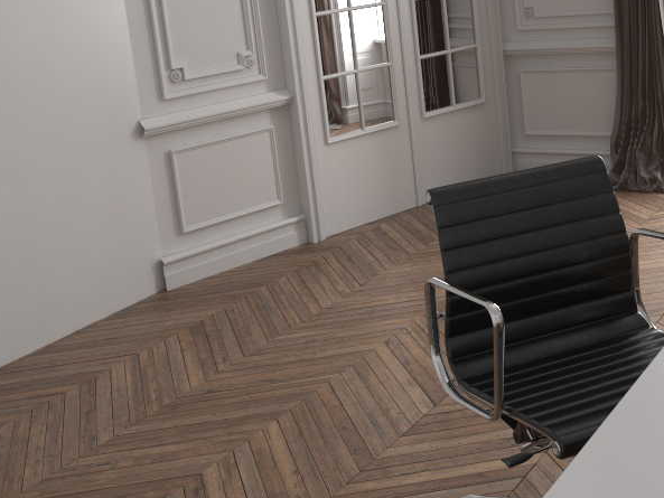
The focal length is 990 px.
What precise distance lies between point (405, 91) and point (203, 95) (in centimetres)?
128

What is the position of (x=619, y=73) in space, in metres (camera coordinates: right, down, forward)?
(1.62, -0.98, 5.45)

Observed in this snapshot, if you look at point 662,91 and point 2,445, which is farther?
point 662,91

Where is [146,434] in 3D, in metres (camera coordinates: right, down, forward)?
(-0.61, 0.60, 3.37)

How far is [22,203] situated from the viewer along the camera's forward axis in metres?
4.08

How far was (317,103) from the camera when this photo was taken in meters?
5.09

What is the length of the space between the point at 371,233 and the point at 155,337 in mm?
1482

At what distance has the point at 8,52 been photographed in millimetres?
3932

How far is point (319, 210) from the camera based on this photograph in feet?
17.0

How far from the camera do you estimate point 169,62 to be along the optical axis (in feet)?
15.0

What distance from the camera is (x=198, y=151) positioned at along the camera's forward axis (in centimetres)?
475

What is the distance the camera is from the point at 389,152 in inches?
215

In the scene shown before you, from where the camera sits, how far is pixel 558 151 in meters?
5.92

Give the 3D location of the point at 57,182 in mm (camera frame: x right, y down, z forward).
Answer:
(-1155, -281, 4202)

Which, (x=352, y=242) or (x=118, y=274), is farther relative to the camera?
(x=352, y=242)

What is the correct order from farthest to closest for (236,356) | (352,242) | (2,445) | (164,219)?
(352,242) → (164,219) → (236,356) → (2,445)

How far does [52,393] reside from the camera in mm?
3775

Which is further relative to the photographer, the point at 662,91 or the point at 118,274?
the point at 662,91

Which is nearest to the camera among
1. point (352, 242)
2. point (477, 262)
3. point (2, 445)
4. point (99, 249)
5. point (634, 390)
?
point (634, 390)

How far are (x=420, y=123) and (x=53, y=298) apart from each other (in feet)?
7.58

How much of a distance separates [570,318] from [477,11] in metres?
3.63

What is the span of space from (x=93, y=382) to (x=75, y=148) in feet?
3.40

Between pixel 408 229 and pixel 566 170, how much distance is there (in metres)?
2.85
